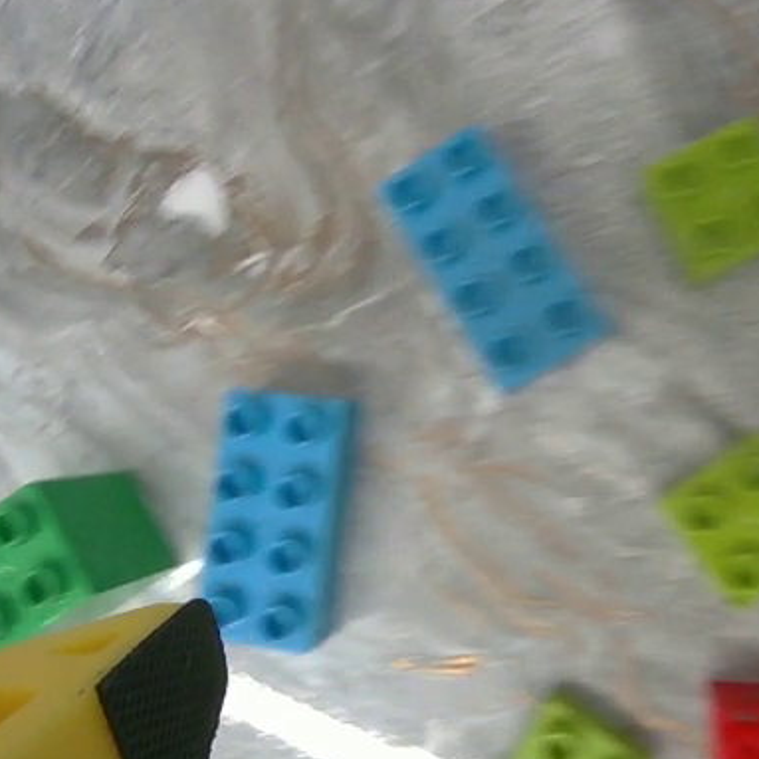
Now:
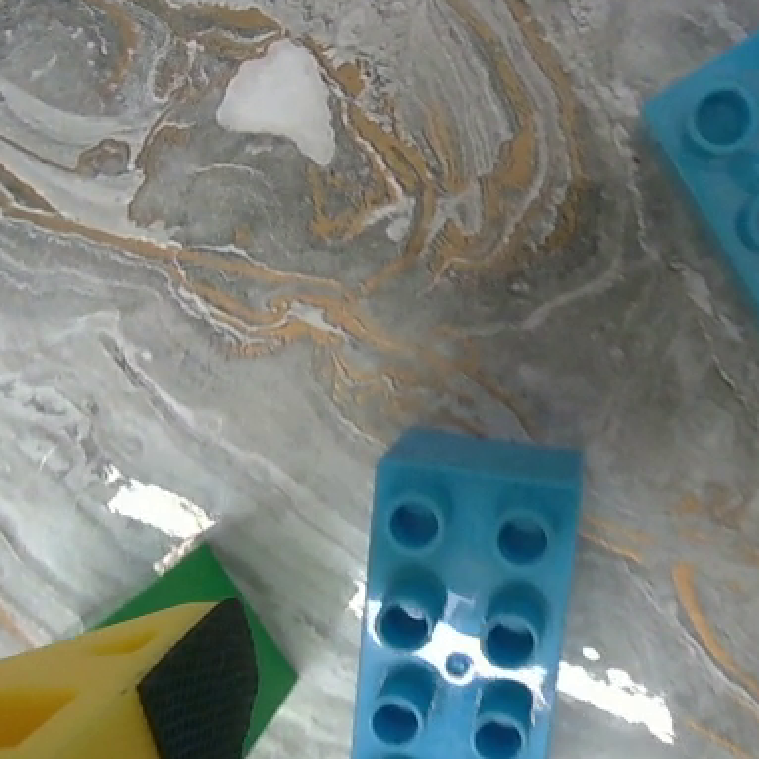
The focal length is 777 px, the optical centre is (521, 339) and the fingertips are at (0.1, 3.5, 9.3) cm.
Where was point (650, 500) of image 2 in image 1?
[404, 432]
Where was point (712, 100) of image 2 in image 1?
[403, 184]
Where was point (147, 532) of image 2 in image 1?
[93, 462]
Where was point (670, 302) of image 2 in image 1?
[415, 307]
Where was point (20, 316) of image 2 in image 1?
[34, 326]
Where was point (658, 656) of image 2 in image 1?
[414, 539]
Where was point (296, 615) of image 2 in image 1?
[181, 518]
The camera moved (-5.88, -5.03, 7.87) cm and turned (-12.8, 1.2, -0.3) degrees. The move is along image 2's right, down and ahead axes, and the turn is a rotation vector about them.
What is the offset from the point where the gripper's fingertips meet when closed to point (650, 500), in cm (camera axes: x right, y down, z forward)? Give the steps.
Match in image 1: (404, 432)
Lens distortion: small
Without the rotation = (404, 432) rotated by (12.8, -1.2, 0.3) degrees = (387, 257)
Disparity in x = 387 - 650 = -263 px
Pixels from centre = 387 - 521 = -134 px
Depth = (focal length * move right - pixels from centre * move ahead) / disparity = (777 * (-5.88) - (-134) * 7.87) / (-263) = (-4568.76 - (-1054.58)) / (-263) = -3514.18 / (-263) = 13.4 cm
Right of the camera = (x - centre x) * depth / focal length = (650 - 521) * 13.4 / 777 = 2.2 cm
Down from the camera = (y - centre y) * depth / focal length = (500 - 339) * 13.4 / 777 = 2.8 cm
Offset = (right, down, depth) - fingertips = (2.2, 2.8, 13.4) - (0.1, 3.5, 9.3) = (2.1, -0.7, 4.1) cm
If I closed now, would that point be between the fingertips? no
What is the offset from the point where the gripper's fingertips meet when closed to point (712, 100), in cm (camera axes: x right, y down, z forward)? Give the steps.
Match in image 1: (403, 184)
Lens distortion: small
Without the rotation = (403, 184) rotated by (12.8, -1.2, 0.3) degrees = (378, -10)
Disparity in x = 378 - 712 = -334 px
Pixels from centre = 378 - 521 = -143 px
Depth = (focal length * move right - pixels from centre * move ahead) / disparity = (777 * (-5.88) - (-143) * 7.87) / (-334) = (-4568.76 - (-1125.41)) / (-334) = -3443.35 / (-334) = 10.3 cm
Right of the camera = (x - centre x) * depth / focal length = (712 - 521) * 10.3 / 777 = 2.5 cm
Down from the camera = (y - centre y) * depth / focal length = (100 - 339) * 10.3 / 777 = -3.2 cm
Offset = (right, down, depth) - fingertips = (2.5, -3.2, 10.3) - (0.1, 3.5, 9.3) = (2.4, -6.7, 1.0) cm
If I closed now, would that point be between the fingertips? no
